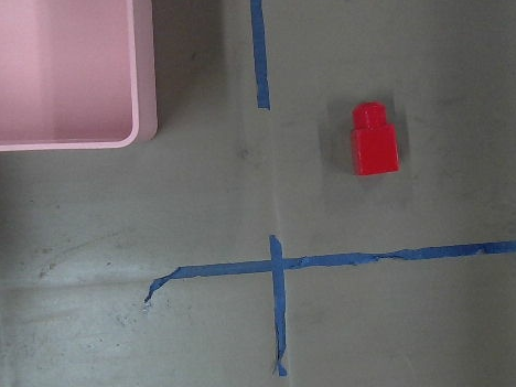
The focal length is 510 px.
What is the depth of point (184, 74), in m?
0.43
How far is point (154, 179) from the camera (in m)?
0.44
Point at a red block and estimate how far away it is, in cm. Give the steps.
Position in the image: (376, 156)
Opposite edges: (369, 102), (378, 173)
Size in pixels = sqrt((378 - 369)^2 + (173 - 102)^2) = 72 px
Real size: about 5.8 cm
Distance = focal length * real size / size in pixels = 510 * 5.8 / 72 = 41.1 cm
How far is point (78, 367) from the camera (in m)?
0.46
